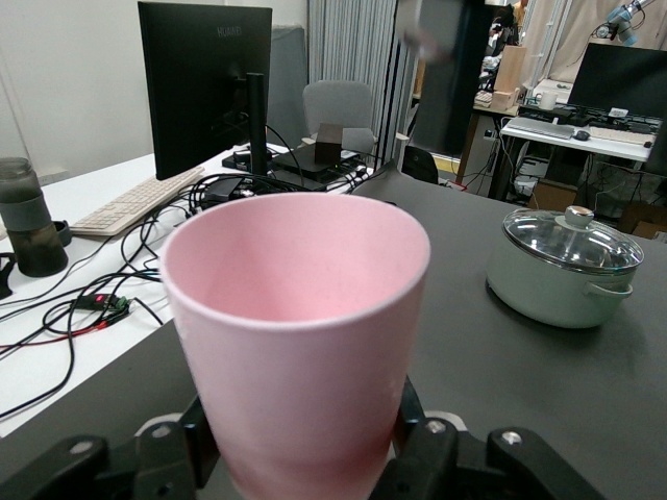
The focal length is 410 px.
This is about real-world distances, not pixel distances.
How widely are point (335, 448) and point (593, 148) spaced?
2272 mm

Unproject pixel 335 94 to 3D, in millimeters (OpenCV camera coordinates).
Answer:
(-10, -864, 2173)

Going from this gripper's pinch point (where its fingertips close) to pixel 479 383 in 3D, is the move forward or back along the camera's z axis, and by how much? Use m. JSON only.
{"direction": "forward", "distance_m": 0.445}

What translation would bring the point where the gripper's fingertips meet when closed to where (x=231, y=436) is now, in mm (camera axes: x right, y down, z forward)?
(-17, -14, -59)

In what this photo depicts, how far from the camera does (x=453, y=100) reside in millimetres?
245

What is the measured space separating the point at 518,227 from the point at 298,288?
70.2 centimetres

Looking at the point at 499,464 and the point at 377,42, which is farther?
the point at 377,42

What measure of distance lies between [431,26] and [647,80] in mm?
2487

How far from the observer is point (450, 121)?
0.833ft

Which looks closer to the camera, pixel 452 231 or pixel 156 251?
pixel 156 251

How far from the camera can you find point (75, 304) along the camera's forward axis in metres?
0.69

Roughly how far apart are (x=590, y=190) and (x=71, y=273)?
3.01m

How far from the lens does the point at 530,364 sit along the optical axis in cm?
65.0

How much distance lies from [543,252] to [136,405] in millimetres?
661

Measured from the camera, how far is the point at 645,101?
81.36 inches

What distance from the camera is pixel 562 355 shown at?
0.67 m

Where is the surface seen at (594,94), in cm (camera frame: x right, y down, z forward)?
(137.7, -85.6, 213.7)

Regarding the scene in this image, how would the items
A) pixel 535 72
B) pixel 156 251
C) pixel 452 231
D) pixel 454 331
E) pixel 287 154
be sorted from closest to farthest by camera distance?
1. pixel 454 331
2. pixel 156 251
3. pixel 452 231
4. pixel 287 154
5. pixel 535 72

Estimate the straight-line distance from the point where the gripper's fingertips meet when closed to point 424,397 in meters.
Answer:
0.46

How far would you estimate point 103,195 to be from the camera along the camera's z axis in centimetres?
107.6

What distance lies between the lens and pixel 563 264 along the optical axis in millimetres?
655

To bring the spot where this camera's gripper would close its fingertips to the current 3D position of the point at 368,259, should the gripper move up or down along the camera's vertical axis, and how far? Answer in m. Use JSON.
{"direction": "up", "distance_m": 0.060}

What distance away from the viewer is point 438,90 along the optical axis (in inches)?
9.80

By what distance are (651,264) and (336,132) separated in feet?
3.04

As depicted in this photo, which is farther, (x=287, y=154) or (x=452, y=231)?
(x=287, y=154)

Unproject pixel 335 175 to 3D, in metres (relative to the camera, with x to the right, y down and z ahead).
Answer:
(-0.005, -0.239, 1.228)

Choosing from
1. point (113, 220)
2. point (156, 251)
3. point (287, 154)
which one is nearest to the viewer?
point (156, 251)
